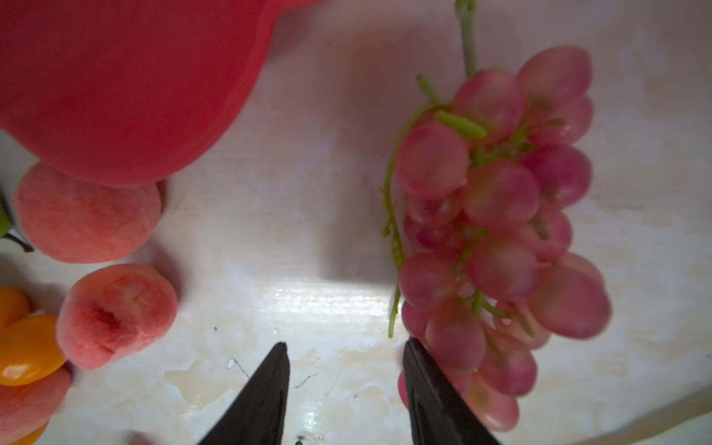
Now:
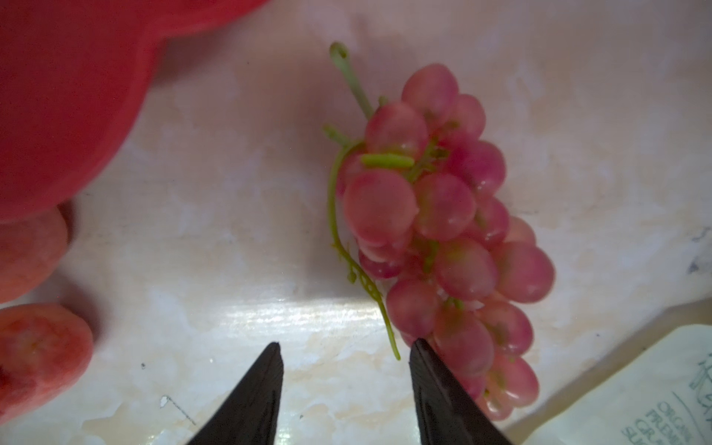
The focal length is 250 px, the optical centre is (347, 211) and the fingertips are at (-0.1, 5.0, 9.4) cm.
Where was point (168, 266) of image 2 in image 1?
[242, 240]
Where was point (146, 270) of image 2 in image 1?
[223, 241]
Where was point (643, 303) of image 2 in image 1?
out of view
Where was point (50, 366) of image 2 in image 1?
[148, 319]
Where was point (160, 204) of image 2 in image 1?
[238, 181]
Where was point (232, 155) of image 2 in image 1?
[306, 137]
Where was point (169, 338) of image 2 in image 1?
[239, 306]
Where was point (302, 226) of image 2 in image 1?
[370, 209]
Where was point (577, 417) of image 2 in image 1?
out of view
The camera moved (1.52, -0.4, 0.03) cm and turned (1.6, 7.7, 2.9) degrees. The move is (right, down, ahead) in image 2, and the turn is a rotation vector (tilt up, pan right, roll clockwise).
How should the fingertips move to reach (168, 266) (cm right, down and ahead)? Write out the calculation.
In image 1: (242, 240)
Lens distortion: small
With the camera's turn undone = (242, 240) rotated by (-1.6, -7.7, -2.9) degrees = (201, 256)
Shift in x = 201 - 168 = 33 px
Pixels from centre = 201 - 347 = -146 px
Depth = (focal length * move right - pixels from centre * move ahead) / shift = (250 * 1.52 - (-146) * 0.03) / 33 = (380 - (-4.38)) / 33 = 384.38 / 33 = 11.6 cm
Right of the camera ≈ -8.3 cm
Down from the camera ≈ 2.4 cm
From the fingertips = (right, down, depth) - fingertips = (-8.3, 2.4, 11.6) - (-0.1, 5.0, 9.4) = (-8.2, -2.6, 2.2) cm
Between the fingers? no
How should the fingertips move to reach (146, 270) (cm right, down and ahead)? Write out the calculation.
In image 1: (223, 241)
Lens distortion: small
With the camera's turn undone = (223, 241) rotated by (-1.6, -7.7, -2.9) degrees = (179, 259)
Shift in x = 179 - 146 = 33 px
Pixels from centre = 179 - 347 = -168 px
Depth = (focal length * move right - pixels from centre * move ahead) / shift = (250 * 1.52 - (-168) * 0.03) / 33 = (380 - (-5.04)) / 33 = 385.04 / 33 = 11.7 cm
Right of the camera ≈ -9.4 cm
Down from the camera ≈ 2.6 cm
From the fingertips = (right, down, depth) - fingertips = (-9.4, 2.6, 11.7) - (-0.1, 5.0, 9.4) = (-9.3, -2.4, 2.3) cm
Between the fingers? no
